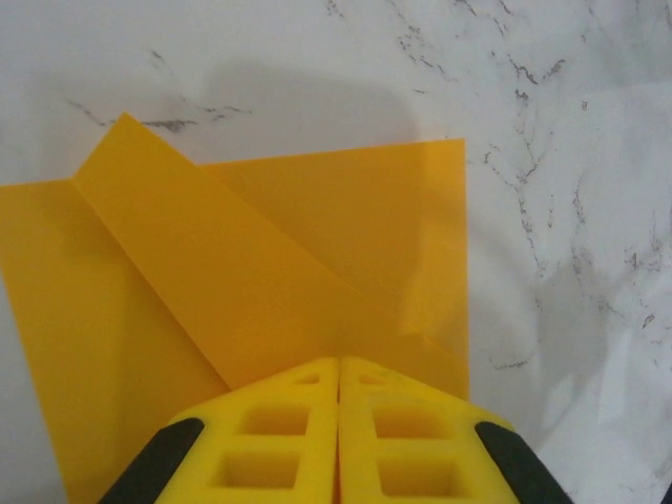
**Question:** Who's closer to the camera, the paper at [263, 273] or the spot at [579, 399]? Answer in a sentence.
**Answer:** Depth-wise, of the paper at [263, 273] and the spot at [579, 399], the nearer is the paper at [263, 273].

**Question:** Which lies at a shorter distance from the camera: the spot at [286, 75] or the spot at [445, 192]? Answer in a sentence.
**Answer:** Weighing the spot at [286, 75] against the spot at [445, 192] for camera distance, the nearer is the spot at [286, 75].

**Question:** Compare the depth of the spot at [466, 236] and the spot at [104, 386]. Which is farther? Answer in a sentence.
**Answer:** Between the spot at [466, 236] and the spot at [104, 386], the more distant from the lens is the spot at [466, 236].

**Question:** Judging from the image, how far is the spot at [579, 399] from the paper at [263, 273]? Answer in a sentence.
**Answer:** In the real scene, the spot at [579, 399] and the paper at [263, 273] are separated by 16.0 centimetres, point to point.

